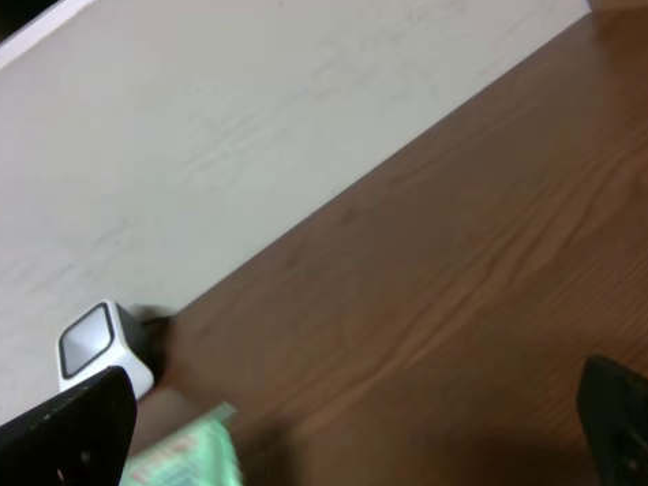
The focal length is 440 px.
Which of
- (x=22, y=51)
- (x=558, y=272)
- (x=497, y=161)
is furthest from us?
(x=22, y=51)

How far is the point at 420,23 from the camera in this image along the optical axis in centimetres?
56.6

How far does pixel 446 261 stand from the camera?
0.38m

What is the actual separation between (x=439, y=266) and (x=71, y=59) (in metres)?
0.47

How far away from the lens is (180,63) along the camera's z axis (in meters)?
0.53

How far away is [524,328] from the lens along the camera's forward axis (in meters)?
0.28

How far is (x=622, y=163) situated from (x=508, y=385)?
0.703 feet

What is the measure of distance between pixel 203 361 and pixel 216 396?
0.240ft

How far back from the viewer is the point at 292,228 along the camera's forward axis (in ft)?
2.04

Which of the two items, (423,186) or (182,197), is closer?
(423,186)

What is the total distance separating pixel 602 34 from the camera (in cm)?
52.5

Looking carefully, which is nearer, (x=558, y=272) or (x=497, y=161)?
(x=558, y=272)

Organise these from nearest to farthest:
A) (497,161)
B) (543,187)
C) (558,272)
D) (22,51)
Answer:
1. (558,272)
2. (543,187)
3. (497,161)
4. (22,51)

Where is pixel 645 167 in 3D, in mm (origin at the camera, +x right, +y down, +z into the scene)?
(247, -58, 324)

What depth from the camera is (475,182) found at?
0.45m

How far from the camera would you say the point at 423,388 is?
29.5cm

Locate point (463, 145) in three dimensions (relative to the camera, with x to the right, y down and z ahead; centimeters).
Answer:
(16.7, -11.7, 52.0)

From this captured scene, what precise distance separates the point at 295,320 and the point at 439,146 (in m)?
0.28

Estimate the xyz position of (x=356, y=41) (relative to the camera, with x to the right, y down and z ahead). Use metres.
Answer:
(0.042, -0.256, 0.559)

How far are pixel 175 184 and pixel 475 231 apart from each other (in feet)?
1.26

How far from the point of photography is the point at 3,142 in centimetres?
52.7

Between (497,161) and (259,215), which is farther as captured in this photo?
(259,215)

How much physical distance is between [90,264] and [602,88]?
642 millimetres
